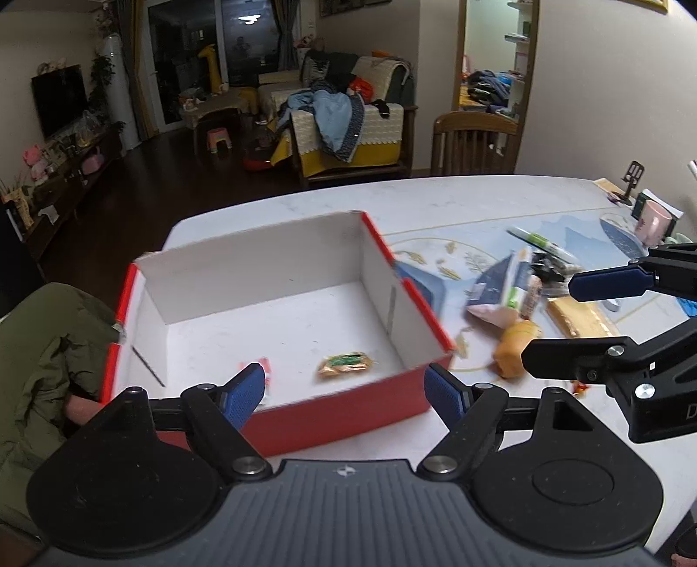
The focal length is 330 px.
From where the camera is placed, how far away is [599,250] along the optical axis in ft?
1.65

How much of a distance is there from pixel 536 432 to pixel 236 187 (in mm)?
2465

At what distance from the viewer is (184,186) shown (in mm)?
2337

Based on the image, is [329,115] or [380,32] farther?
[380,32]

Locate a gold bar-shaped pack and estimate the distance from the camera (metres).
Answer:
[575,317], 0.357 metres

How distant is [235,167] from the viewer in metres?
2.52

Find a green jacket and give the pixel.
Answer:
(48,348)

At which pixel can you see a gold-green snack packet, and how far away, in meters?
(346, 364), 0.330 meters

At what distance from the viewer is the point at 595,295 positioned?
0.489 feet

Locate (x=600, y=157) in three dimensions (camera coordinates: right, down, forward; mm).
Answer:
(890, -466, 802)

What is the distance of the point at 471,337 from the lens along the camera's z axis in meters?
0.37

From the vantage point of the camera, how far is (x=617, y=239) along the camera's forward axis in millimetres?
536

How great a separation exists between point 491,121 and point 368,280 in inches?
45.14

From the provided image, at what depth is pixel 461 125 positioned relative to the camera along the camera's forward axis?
1.10 m

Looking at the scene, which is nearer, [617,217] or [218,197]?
[617,217]

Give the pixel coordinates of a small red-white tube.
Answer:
(265,368)

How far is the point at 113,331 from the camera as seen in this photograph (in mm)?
545

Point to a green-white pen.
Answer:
(545,244)

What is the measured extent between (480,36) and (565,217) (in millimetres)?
4273

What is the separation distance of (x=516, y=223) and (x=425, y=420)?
43.9 centimetres

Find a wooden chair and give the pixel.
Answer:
[475, 144]

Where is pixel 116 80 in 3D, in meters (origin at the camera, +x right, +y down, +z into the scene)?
(-2.899, -2.673, 2.714)
